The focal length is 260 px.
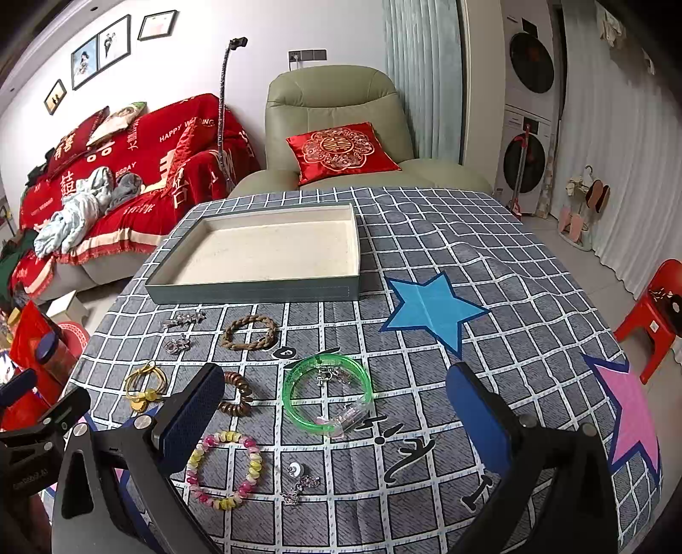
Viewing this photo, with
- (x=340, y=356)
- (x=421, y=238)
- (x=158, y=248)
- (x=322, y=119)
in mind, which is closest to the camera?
(x=340, y=356)

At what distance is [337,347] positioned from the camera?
251 mm

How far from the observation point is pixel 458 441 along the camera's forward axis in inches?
6.55

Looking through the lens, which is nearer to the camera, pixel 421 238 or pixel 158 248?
pixel 421 238

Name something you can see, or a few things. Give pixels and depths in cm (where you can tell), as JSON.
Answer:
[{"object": "star hair clip", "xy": [183, 320], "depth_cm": 28.4}, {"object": "pink-and-yellow bead bracelet", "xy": [224, 475]}, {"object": "yellow cord bracelet", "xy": [145, 386]}, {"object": "brown spiral hair tie", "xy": [237, 394]}, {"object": "red plastic stool", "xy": [652, 311]}, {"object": "green bangle", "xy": [326, 394]}]

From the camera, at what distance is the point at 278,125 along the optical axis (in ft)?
3.708

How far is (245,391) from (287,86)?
4.799 feet

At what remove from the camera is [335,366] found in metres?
0.234

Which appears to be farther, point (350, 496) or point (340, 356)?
point (340, 356)

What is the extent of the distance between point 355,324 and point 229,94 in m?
1.824

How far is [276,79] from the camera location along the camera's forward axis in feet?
3.496

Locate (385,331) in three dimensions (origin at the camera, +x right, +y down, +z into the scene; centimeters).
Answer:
(5.2, 4.1, 26.2)

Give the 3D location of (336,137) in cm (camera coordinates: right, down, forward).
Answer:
(1.1, -67.1, 101.1)

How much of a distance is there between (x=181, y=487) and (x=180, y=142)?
1.297 metres

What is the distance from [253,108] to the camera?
4.476ft

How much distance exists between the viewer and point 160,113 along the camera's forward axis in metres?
1.112

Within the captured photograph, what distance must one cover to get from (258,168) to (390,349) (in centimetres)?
170.2

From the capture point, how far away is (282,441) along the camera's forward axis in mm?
180
